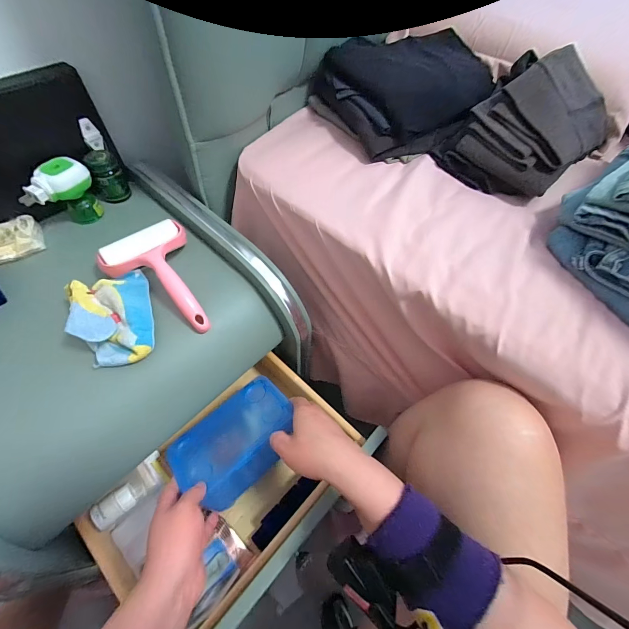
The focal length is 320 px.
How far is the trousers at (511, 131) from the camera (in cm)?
44.6
